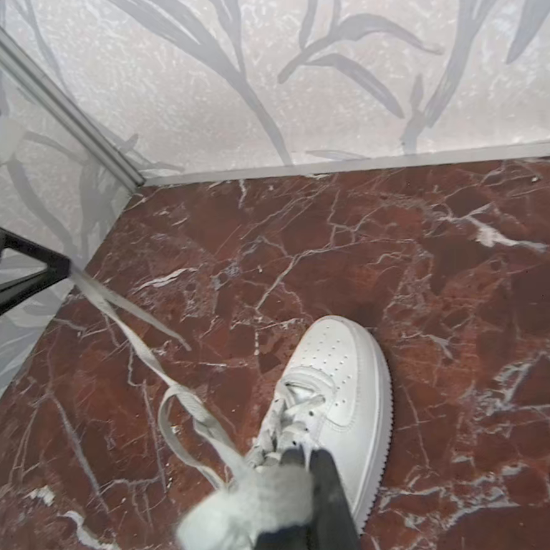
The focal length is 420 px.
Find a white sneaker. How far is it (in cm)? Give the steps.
Location: (330, 406)
Edge pixels: (275, 392), (390, 441)
Size in pixels = sqrt((390 - 275)**2 + (441 - 392)**2) = 125 px
Physical size ~ 10.4 cm
Depth = focal length * physical size / size in pixels = 420 * 10.4 / 125 = 34.9 cm
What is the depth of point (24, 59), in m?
0.720
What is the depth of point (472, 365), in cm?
37.1
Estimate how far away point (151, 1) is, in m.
0.550
